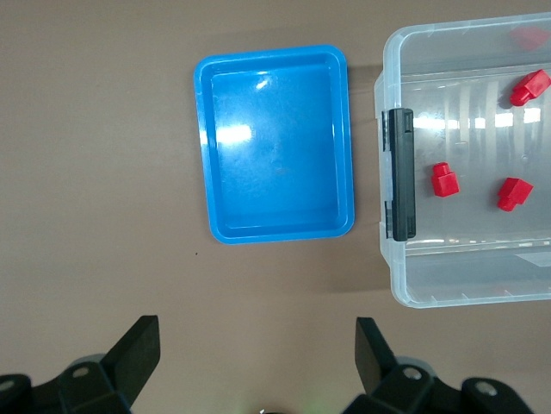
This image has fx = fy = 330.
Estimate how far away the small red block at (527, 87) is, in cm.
55.5
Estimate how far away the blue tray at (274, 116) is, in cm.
57.6
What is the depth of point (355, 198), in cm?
62.8
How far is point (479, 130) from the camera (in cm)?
60.0
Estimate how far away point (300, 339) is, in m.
0.675
